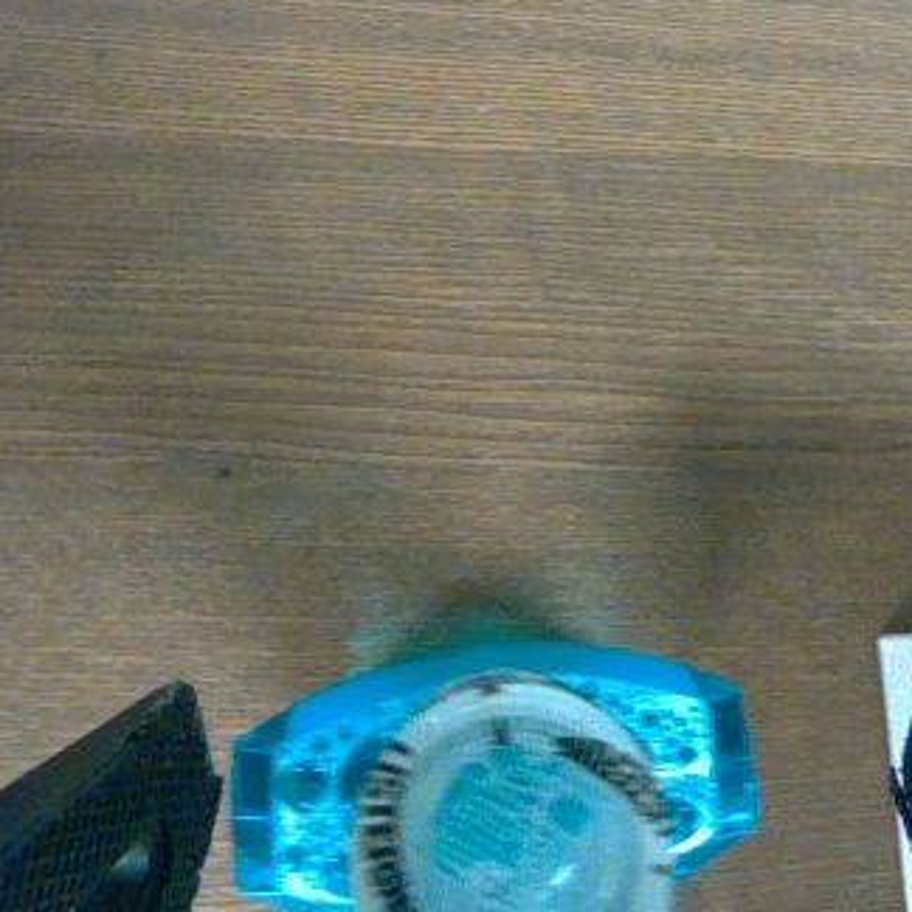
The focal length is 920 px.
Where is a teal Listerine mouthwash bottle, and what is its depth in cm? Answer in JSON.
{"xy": [516, 775], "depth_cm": 8.7}
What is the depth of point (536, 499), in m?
0.271
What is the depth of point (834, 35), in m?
0.324
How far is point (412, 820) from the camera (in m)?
0.085
